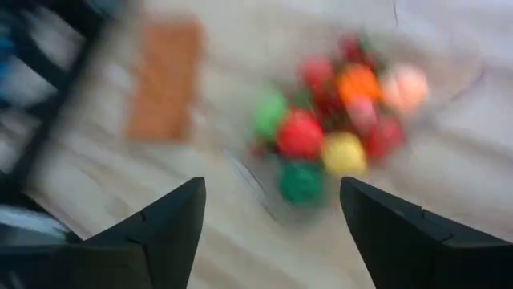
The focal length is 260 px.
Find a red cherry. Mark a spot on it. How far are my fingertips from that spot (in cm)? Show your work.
Where the fingertips would meet: at (281, 189), depth ~ 10.9 cm
Red cherry: at (300, 140), depth ~ 30.8 cm
Forward = object depth - fingertip depth = 30.8 - 10.9 = 19.9 cm
Right of the fingertips ~ 4.1 cm
Down from the fingertips ~ -2.4 cm
Distance = sqrt(forward**2 + right**2 + down**2) = sqrt(19.9**2 + 4.1**2 + (-2.4)**2) = 20.5 cm
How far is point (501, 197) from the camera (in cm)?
30.2
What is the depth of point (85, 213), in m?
0.44
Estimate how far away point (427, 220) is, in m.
0.07
